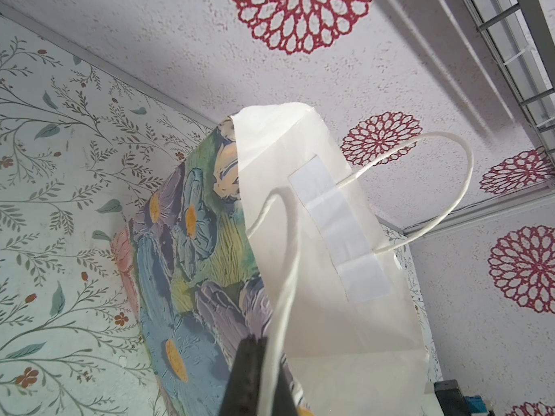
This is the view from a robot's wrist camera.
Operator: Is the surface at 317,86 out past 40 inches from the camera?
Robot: no
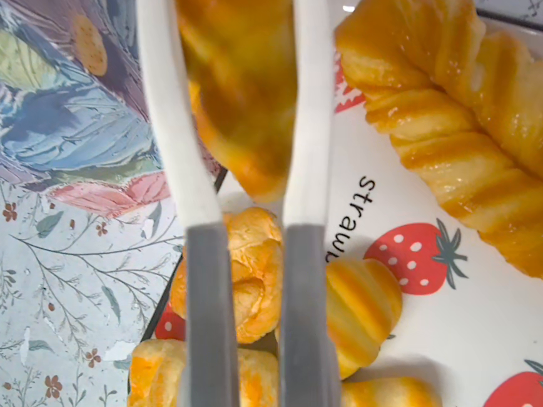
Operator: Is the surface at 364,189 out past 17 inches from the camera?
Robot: no
